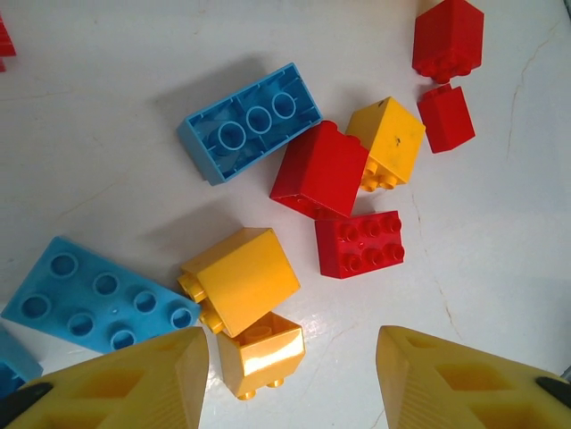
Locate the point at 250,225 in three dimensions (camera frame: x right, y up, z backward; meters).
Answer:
(-0.019, -0.006, -0.183)

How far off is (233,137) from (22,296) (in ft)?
0.333

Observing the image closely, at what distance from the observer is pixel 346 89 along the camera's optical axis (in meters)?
0.217

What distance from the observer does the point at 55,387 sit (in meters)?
0.064

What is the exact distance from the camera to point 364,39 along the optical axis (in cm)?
22.6

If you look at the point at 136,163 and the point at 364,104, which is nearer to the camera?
the point at 136,163

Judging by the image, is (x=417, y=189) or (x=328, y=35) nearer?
(x=328, y=35)

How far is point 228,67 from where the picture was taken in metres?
0.180

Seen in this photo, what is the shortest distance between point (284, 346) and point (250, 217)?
6.6 centimetres

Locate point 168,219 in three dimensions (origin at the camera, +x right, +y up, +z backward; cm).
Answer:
(-5.5, -0.3, -16.3)

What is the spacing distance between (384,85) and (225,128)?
0.127 metres

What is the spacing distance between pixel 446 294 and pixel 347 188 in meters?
0.139

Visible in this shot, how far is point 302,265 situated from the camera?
0.197 metres

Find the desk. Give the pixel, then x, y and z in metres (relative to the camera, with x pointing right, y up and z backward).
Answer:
[89,54], at (-0.085, 0.069, -0.150)

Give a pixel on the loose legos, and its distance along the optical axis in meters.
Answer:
[317, 170], 0.167 meters

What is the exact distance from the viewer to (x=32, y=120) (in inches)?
5.47

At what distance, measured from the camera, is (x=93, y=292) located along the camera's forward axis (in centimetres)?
13.1

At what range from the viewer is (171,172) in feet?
0.540
